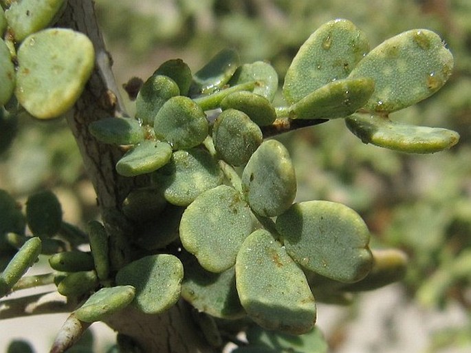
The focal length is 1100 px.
Prompt: How much distance lies between the surface at (337, 263) and the thin stem near (288, 126), point to point? No need to be exact.
Response: 17 millimetres

Prompt: Estimate the camera's range to the thin stem near (288, 126).
A: 118 millimetres
B: 566 millimetres
C: 54 millimetres
D: 258 millimetres
Response: A

Prompt: If I'm looking through this camera, how far away is the surface at (63, 67)?
A: 67 millimetres
B: 103 millimetres
C: 157 millimetres
D: 239 millimetres
Response: B

Prompt: Checking: how far is the surface at (337, 263) from my camera right now?
A: 109 millimetres
B: 173 millimetres
Response: A

Prompt: How much is the distance from the fleshy leaf near (400, 135) to the surface at (110, 98)?
A: 18 millimetres
B: 5 millimetres
C: 10 millimetres
D: 33 millimetres
Response: D

Prompt: Is the surface at (53, 219) in front of the fleshy leaf near (400, 135), as seen from the camera?
A: No
B: Yes
Response: A

